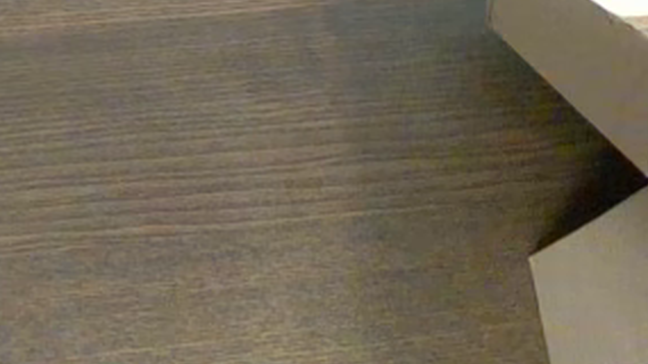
<question>How far is the point at [337, 28] from me, looking through this camera? (in centimetres) Use a full sentence.</question>
<answer>Measured from the camera, the point at [337, 28] is 34.7 centimeters away.</answer>
<question>From this vantage point, how far off is the point at [235, 37]? (in centimetres) Use a full sentence.</question>
<answer>Seen from the camera, the point at [235, 37] lies at a depth of 34.0 centimeters.</answer>
<question>What is the distance between the camera and the point at [383, 162]? (in centimetres) Use a full sentence.</question>
<answer>The camera is separated from the point at [383, 162] by 32.6 centimeters.</answer>
<question>Would you say the point at [217, 103] lies more than 10 centimeters from where the camera is? (Y/N)</question>
<answer>Y.</answer>
<question>depth from camera for the point at [139, 69]
(in centimetres) Use a full sentence.</question>
<answer>From the look of it, the point at [139, 69] is 32.9 centimeters from the camera.</answer>
